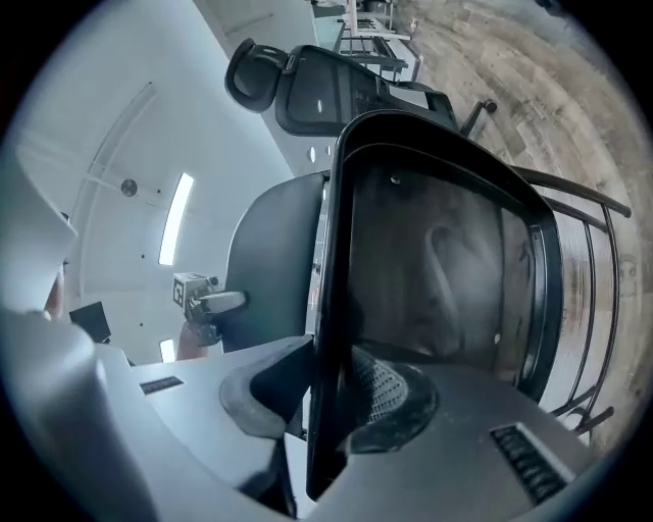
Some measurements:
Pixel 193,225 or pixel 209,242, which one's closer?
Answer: pixel 193,225
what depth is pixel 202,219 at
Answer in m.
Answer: 2.44
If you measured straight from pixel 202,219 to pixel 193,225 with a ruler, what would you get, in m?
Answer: 0.24
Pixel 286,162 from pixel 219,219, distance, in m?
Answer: 1.87
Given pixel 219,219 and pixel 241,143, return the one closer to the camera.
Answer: pixel 241,143
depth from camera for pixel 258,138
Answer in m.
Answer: 2.14
